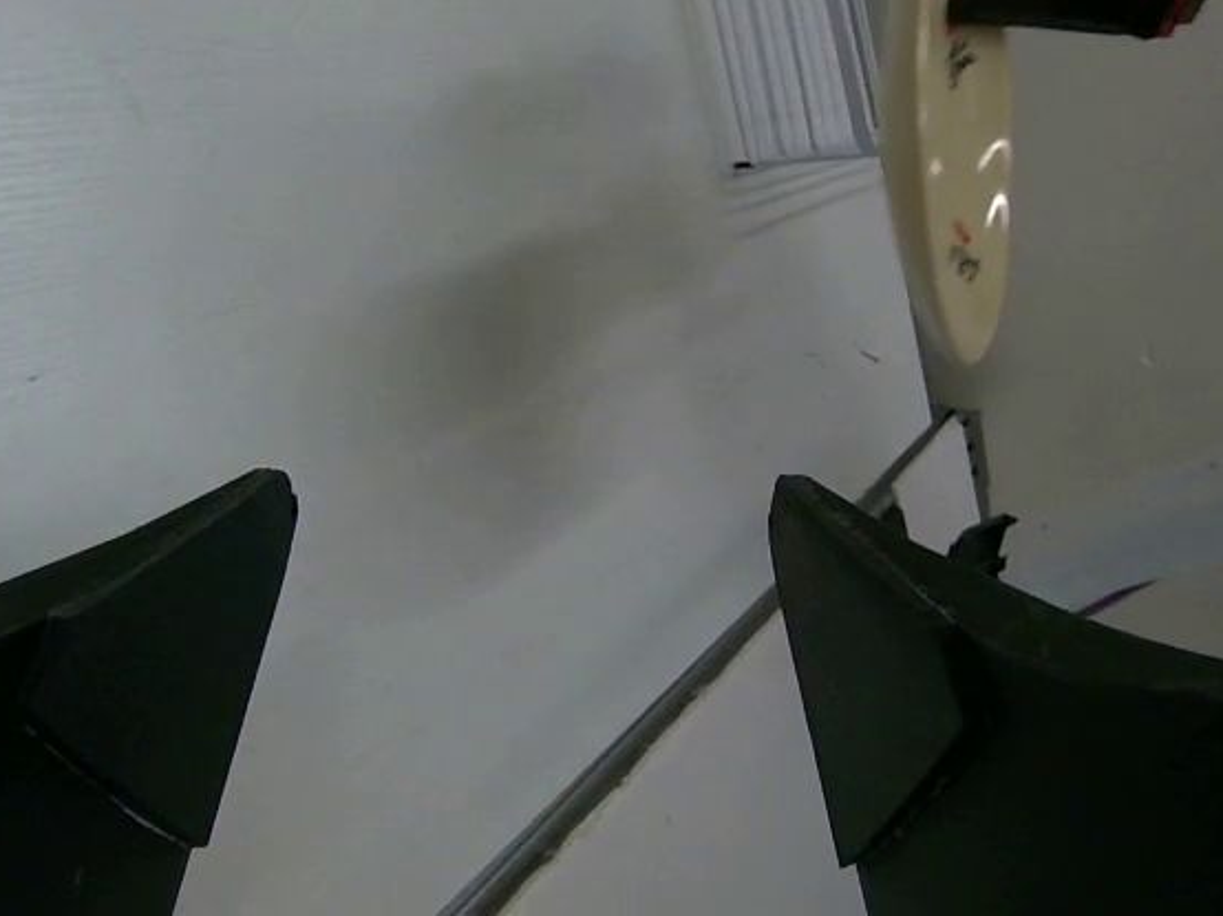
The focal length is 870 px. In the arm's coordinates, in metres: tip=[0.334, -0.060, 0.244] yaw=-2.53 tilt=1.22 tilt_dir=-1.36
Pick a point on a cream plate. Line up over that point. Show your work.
Cream plate: at (963, 71)
Going straight down, the gripper lands at: (70, 510)
Error right in the image ≈ 0.214 m
Error up in the image ≈ 0.162 m
Image right, in the arm's axes = (cos(yaw), sin(yaw)) = (cos(-2.53), sin(-2.53)) = (-0.819, -0.574)
Image up, in the arm's axes = (-sin(yaw), cos(yaw)) = (0.574, -0.819)
Move = error right · image right + error up · image up = 0.214 · (-0.819, -0.574) + 0.162 · (0.574, -0.819) = (-0.082, -0.256) m
New position = tip + move = (0.334, -0.060) + (-0.082, -0.256) = (0.252, -0.316) m
Distance to move = √((-0.082)² + (-0.256)²) = 0.269 m
Lined up already (within 0.02 m)? 0.269 ≥ 0.02, so no
